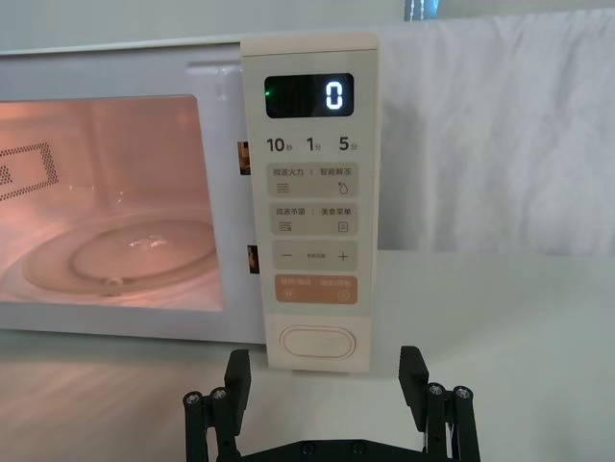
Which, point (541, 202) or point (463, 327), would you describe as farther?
point (541, 202)

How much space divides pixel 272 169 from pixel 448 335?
9.37 inches

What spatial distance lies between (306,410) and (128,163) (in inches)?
18.06

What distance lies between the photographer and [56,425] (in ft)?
0.901

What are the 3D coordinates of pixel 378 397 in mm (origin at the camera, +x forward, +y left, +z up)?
(292, -55, -127)

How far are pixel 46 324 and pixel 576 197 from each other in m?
0.687

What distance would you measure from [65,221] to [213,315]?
1.042 ft

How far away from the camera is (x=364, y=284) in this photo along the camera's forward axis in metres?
0.266

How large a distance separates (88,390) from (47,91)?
228mm

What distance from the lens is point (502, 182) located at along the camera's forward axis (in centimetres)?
57.0

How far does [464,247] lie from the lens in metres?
0.618

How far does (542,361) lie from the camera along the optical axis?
1.059ft

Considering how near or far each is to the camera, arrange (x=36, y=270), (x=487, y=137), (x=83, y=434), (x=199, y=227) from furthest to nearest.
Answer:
(x=487, y=137)
(x=199, y=227)
(x=36, y=270)
(x=83, y=434)

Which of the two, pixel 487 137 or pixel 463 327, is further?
pixel 487 137

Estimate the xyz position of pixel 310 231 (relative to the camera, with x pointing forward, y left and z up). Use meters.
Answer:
(0.256, -0.003, 0.001)

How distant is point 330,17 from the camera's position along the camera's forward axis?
2.356 feet

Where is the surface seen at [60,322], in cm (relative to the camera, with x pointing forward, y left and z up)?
(34.8, 22.8, -8.3)

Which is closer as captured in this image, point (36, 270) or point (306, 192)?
point (306, 192)

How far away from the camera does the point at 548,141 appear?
540mm

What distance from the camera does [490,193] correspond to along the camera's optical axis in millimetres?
580

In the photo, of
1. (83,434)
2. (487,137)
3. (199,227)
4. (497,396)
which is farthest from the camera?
(487,137)

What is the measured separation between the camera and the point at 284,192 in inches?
9.77

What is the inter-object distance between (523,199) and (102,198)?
63.4 cm
